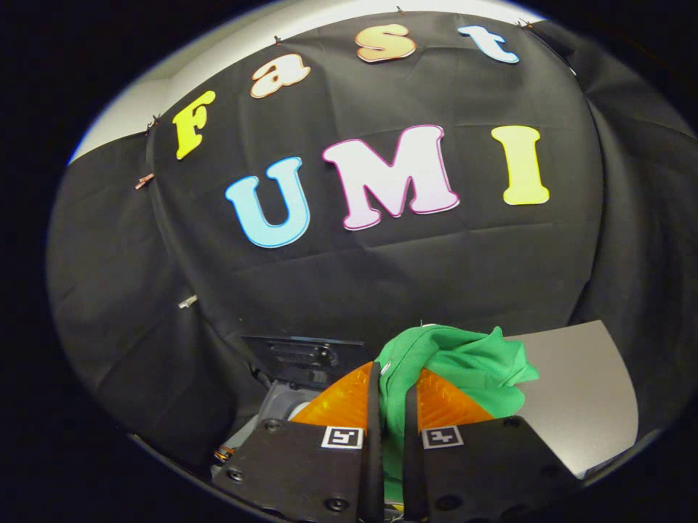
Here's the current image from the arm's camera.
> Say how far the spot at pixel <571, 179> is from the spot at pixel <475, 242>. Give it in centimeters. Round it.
46 cm.
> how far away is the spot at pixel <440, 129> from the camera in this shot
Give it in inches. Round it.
22 in.
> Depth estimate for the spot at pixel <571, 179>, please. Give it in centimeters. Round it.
48 cm.
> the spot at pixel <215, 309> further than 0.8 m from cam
Yes.
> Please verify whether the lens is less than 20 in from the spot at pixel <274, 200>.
No.
